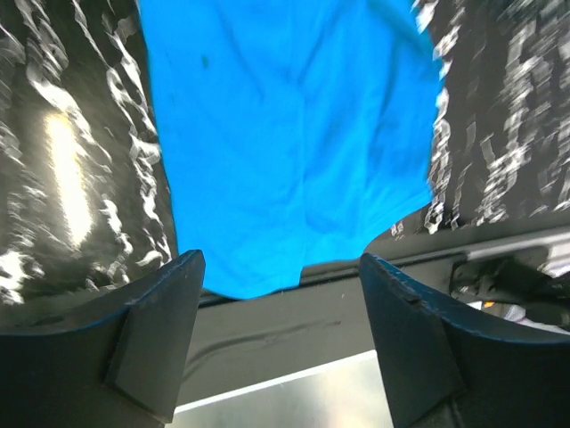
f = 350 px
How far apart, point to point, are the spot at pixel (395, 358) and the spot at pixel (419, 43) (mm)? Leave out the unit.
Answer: 374
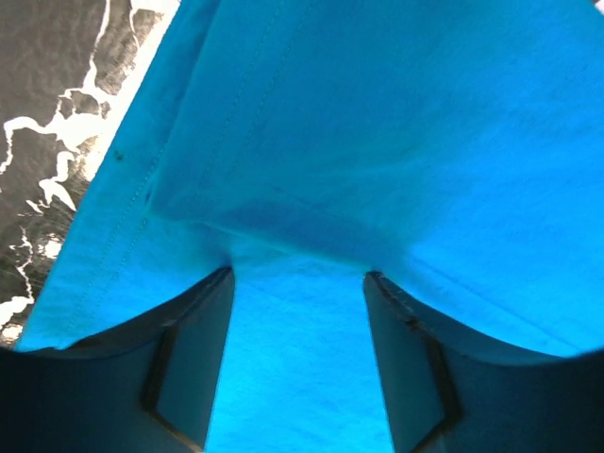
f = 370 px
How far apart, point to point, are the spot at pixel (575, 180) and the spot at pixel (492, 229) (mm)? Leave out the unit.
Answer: 32
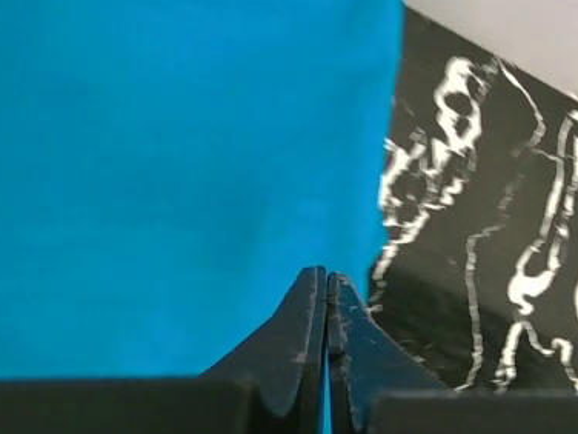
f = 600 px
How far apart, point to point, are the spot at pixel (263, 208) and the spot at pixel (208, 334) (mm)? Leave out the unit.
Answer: 51
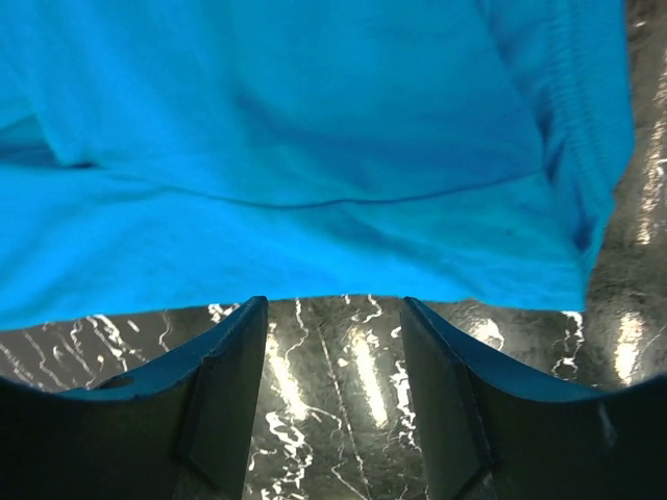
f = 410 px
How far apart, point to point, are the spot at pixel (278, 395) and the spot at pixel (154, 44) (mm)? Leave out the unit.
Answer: 222
